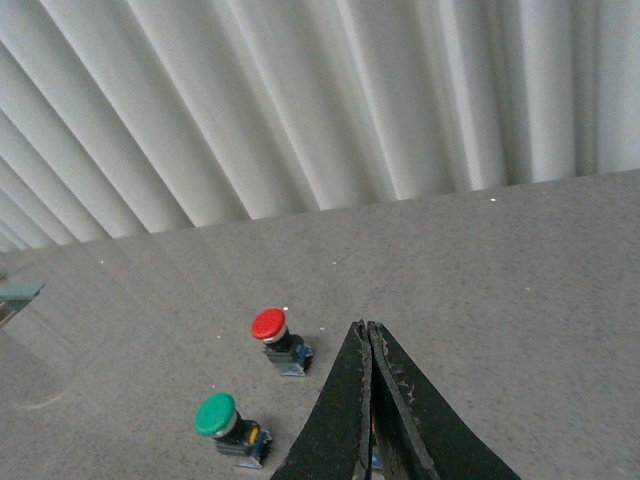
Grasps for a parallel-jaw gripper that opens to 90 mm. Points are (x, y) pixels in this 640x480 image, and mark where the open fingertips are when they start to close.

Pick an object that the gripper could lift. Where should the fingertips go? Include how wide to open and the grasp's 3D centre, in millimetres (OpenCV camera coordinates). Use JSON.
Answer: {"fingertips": [[255, 356], [302, 323]], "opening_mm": 59, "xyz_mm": [-43, 100, 418]}

